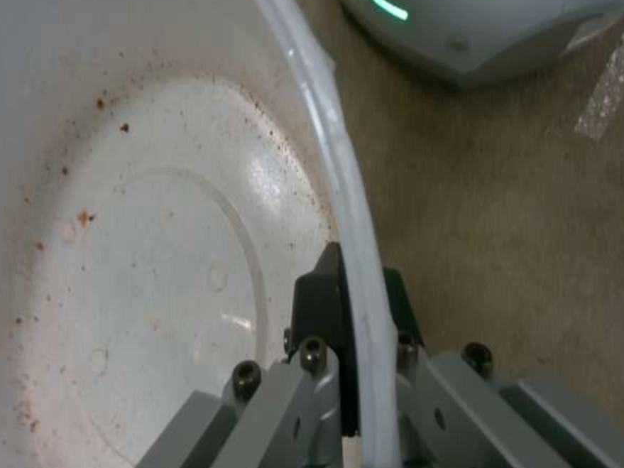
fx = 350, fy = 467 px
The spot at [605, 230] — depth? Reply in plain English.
Seen from the camera, the spot at [605, 230] lies at a depth of 23.5 inches.
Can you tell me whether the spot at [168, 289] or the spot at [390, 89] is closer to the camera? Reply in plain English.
Of the spot at [168, 289] and the spot at [390, 89], the camera is closer to the spot at [168, 289].
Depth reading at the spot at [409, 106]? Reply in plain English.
The depth at the spot at [409, 106] is 26.4 inches.
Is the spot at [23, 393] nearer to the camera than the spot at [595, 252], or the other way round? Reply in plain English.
Between the spot at [23, 393] and the spot at [595, 252], the nearer to the camera turns out to be the spot at [23, 393].
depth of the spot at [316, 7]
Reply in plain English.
Relative to the camera, the spot at [316, 7] sits at a depth of 27.6 inches.
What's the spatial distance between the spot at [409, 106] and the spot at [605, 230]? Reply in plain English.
The Euclidean distance from the spot at [409, 106] to the spot at [605, 230] measures 14.9 inches.
